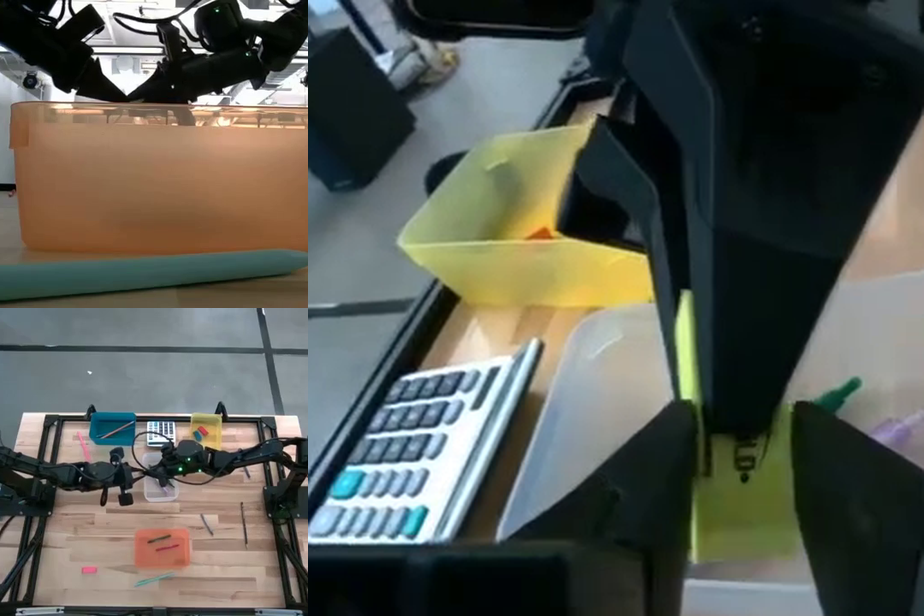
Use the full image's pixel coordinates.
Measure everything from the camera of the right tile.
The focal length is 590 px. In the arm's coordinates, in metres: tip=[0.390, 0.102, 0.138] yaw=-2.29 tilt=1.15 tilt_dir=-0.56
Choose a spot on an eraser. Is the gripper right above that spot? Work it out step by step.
Eraser: at (742, 530)
Spot straight below the gripper: (753, 432)
Gap right in the image ≈ -0.005 m
Gap up in the image ≈ -0.016 m
Image right, in the arm's axes = (cos(yaw), sin(yaw)) = (cos(-2.29), sin(-2.29)) = (-0.659, -0.752)
Image up, in the arm's axes = (-sin(yaw), cos(yaw)) = (0.752, -0.659)
Move = gap right * image right + gap up * image up = -0.005 * (-0.659, -0.752) + (-0.016) * (0.752, -0.659) = (-0.009, 0.014) m
Goal = tip + move = (0.390, 0.102) + (-0.009, 0.014) = (0.381, 0.116) m
Distance to move = sqrt((-0.009)^2 + 0.014^2) = 0.017 m
Lined up (within 0.02 m)? 0.017 < 0.02, so yes
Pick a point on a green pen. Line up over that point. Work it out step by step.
Green pen: at (841, 392)
Spot straight below the gripper: (753, 432)
Gap right in the image ≈ 0.011 m
Gap up in the image ≈ 0.111 m
Image right, in the arm's axes = (cos(yaw), sin(yaw)) = (cos(-2.29), sin(-2.29)) = (-0.659, -0.752)
Image up, in the arm's axes = (-sin(yaw), cos(yaw)) = (0.752, -0.659)
Move = gap right * image right + gap up * image up = 0.011 * (-0.659, -0.752) + 0.111 * (0.752, -0.659) = (0.076, -0.081) m
Goal = tip + move = (0.390, 0.102) + (0.076, -0.081) = (0.466, 0.021) m
Distance to move = sqrt(0.076^2 + (-0.081)^2) = 0.111 m
Lined up before the move (within 0.02 m)? 0.111 >= 0.02, so no
